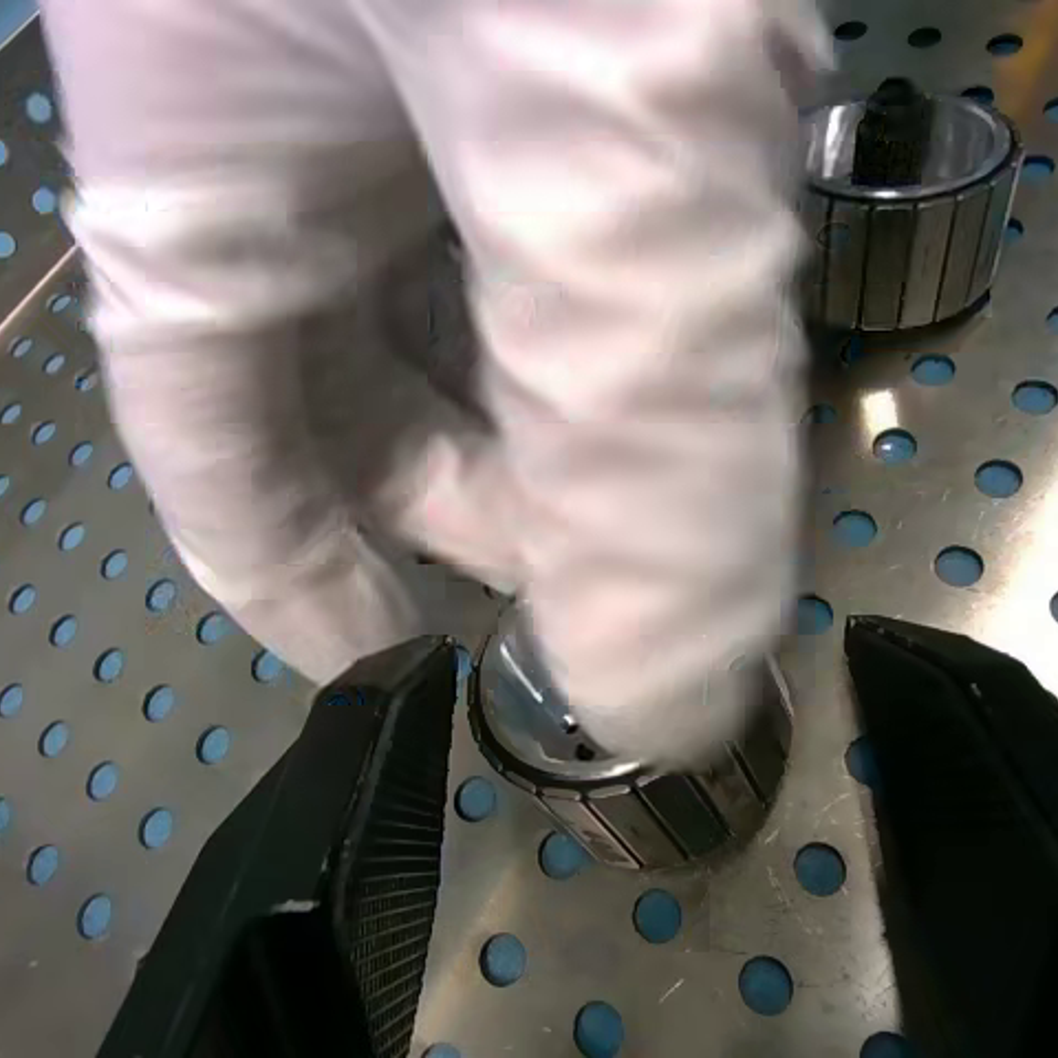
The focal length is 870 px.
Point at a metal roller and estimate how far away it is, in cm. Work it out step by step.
Position in the image: (904, 241)
Edge pixels: (907, 326), (913, 97)
Apparent span = √((913 - 907)² + (326 - 97)²) = 229 px
True span ≈ 3.6 cm
Distance = focal length × true span / apparent span = 870 × 3.6 / 229 = 13.7 cm
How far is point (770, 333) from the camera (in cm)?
6.7
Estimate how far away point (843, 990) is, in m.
0.101
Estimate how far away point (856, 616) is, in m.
0.115
